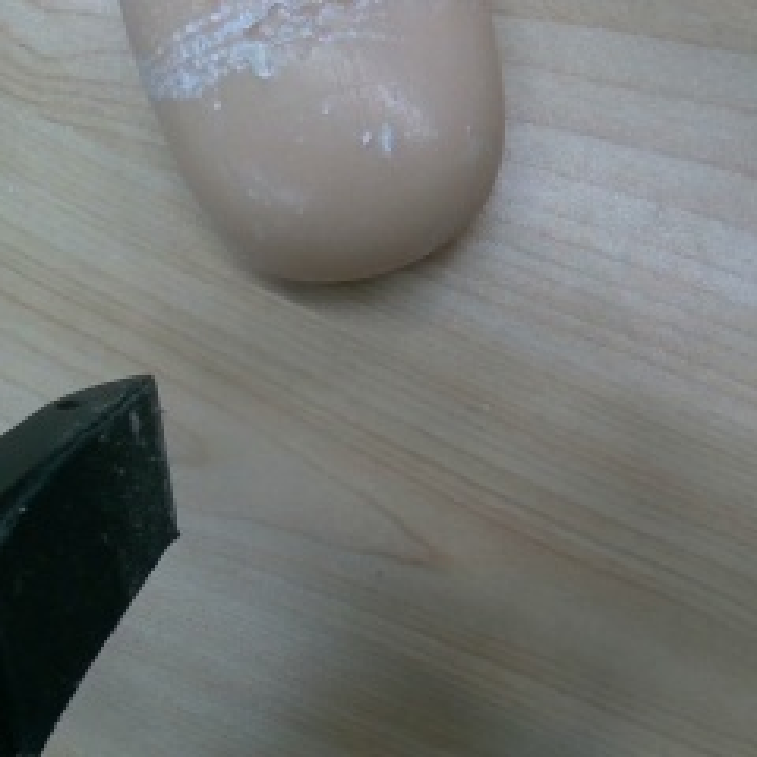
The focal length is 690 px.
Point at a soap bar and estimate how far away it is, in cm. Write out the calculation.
Location: (329, 99)
Opposite edges: (168, 140), (503, 140)
Size in the image = 503 - 168 = 335 px
True size ≈ 5.3 cm
Distance = focal length * true size / size in the image = 690 * 5.3 / 335 = 10.9 cm
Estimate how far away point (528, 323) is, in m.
0.131
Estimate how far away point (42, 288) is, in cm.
13.0
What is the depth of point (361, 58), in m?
0.102
